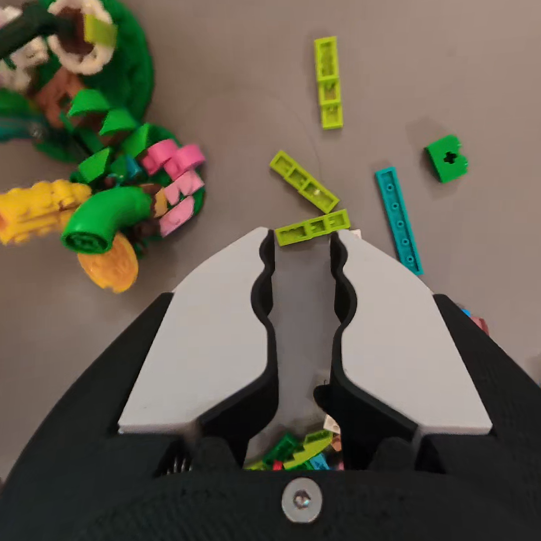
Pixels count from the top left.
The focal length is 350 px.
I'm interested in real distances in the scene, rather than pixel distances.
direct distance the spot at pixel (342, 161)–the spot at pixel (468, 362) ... 10.0 centimetres.
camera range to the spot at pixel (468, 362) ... 7.2 centimetres.
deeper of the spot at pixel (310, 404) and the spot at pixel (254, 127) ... The spot at pixel (310, 404).
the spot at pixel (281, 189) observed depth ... 15.7 centimetres.
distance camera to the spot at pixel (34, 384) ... 23.9 centimetres.
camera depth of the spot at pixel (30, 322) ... 22.5 centimetres.
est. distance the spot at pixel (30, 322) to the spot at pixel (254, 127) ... 17.7 centimetres.
